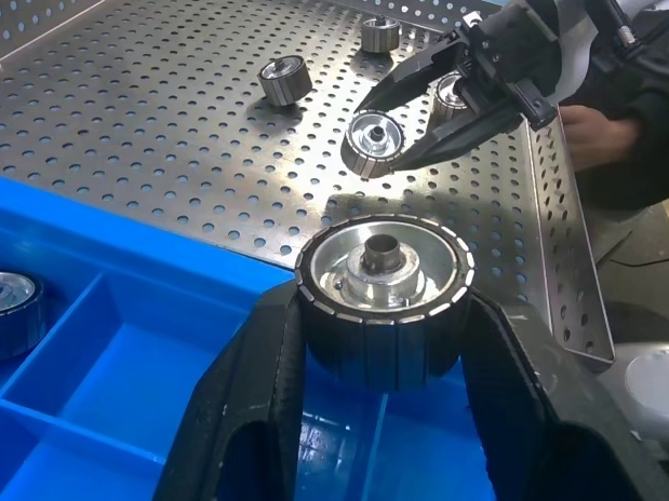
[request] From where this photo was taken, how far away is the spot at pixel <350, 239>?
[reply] 9.8 cm
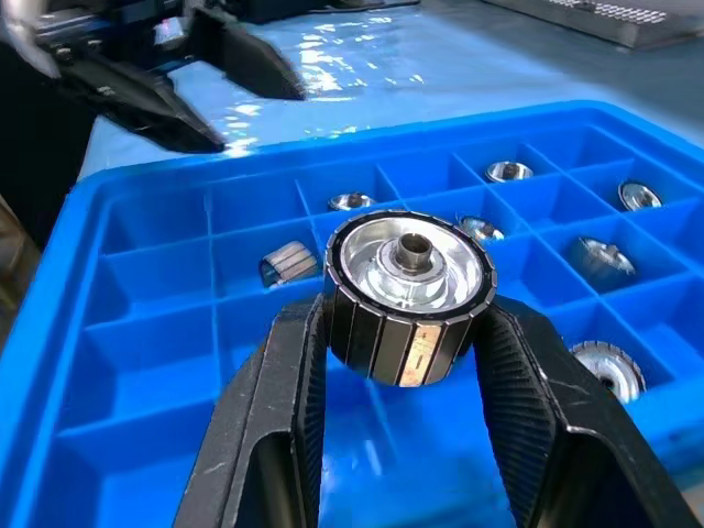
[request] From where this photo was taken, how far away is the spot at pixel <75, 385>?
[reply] 16.2 cm
